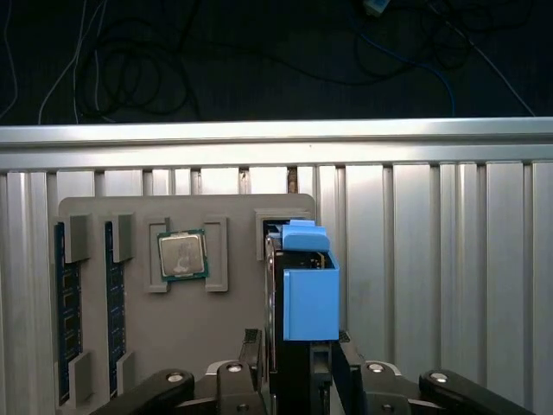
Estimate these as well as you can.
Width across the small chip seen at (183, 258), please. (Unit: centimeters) 3.4
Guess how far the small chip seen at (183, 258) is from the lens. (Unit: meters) 0.262
